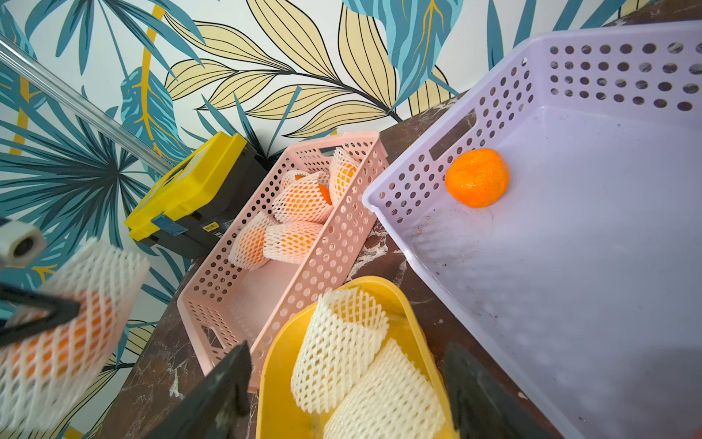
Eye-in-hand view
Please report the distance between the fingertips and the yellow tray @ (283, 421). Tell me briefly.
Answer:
The yellow tray @ (283, 421) sits 20.4 cm from the gripper's fingertips.
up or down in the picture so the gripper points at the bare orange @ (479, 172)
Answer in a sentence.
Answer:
Aiming the end effector at the bare orange @ (479, 172) requires, in the camera image, a move up.
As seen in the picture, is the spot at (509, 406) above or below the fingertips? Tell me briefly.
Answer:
The spot at (509, 406) appears below the fingertips in the picture.
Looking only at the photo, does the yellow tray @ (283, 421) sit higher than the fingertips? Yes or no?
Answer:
No.
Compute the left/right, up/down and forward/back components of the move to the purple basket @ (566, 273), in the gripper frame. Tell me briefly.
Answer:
You'd move 18.3 cm right, 4.3 cm down and 10.2 cm forward.
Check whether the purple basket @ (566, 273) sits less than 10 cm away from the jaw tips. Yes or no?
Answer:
No
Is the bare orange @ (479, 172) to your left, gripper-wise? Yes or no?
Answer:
No
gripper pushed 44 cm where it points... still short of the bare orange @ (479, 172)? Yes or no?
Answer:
No
